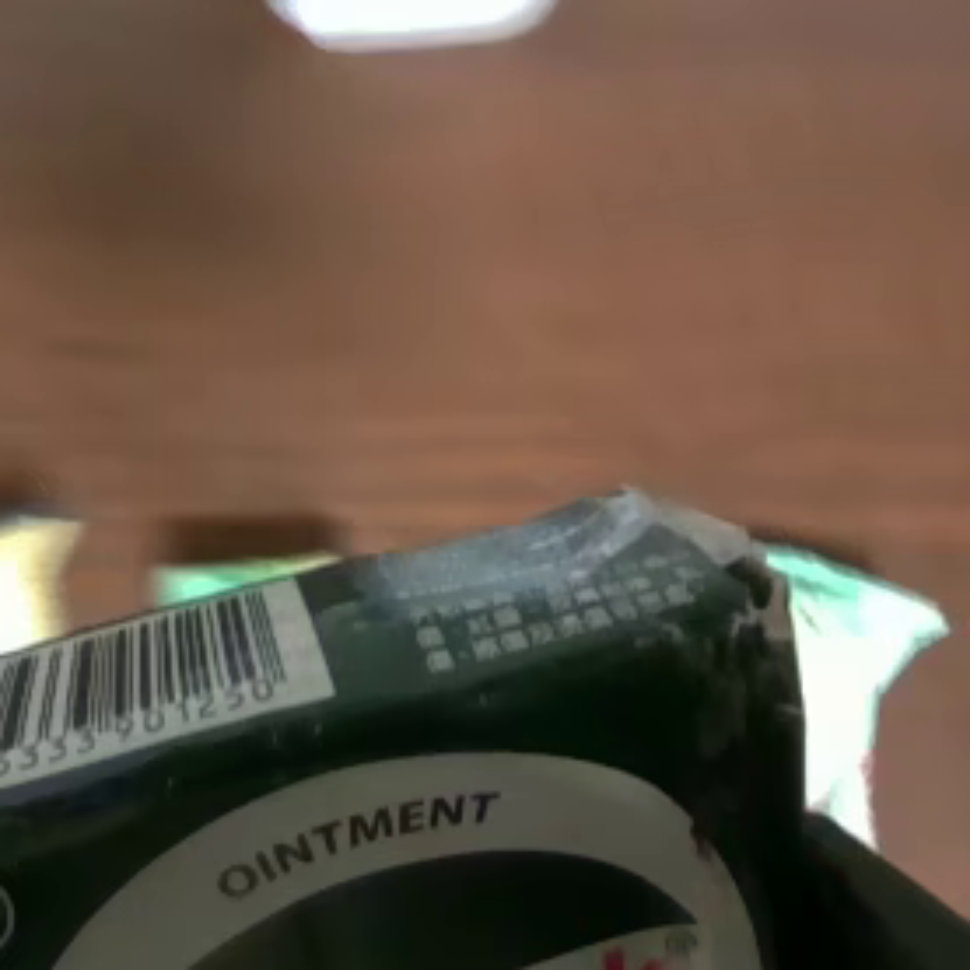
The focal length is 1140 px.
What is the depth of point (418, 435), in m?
0.352
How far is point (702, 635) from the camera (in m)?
0.073
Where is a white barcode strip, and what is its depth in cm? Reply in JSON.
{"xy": [208, 663], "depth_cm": 7.9}
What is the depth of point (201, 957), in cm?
7.2
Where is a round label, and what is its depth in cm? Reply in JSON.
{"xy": [449, 926], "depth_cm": 7.4}
